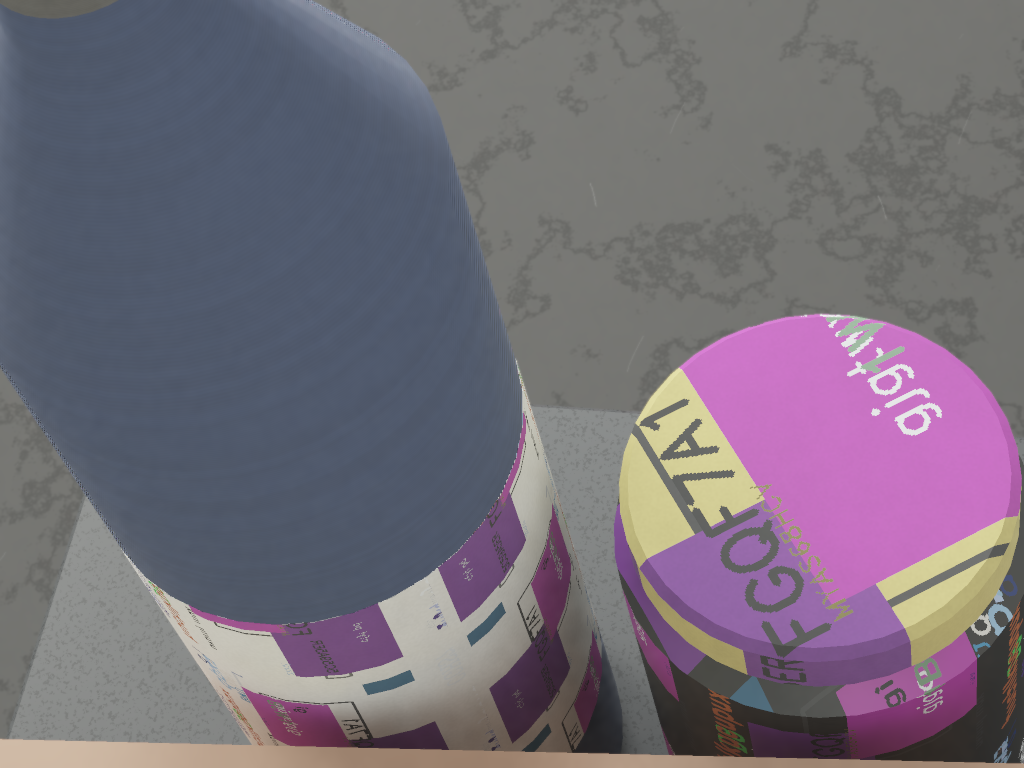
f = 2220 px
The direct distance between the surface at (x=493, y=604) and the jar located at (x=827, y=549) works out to 6.9cm.
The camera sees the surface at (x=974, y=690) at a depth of 44.6cm.
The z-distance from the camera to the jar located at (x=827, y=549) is 43.0cm.
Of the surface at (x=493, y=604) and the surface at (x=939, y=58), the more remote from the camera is the surface at (x=939, y=58).
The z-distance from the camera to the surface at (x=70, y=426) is 37.6cm.
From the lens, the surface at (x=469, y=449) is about 41.1cm away.
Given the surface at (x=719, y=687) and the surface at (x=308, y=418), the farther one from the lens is the surface at (x=719, y=687).
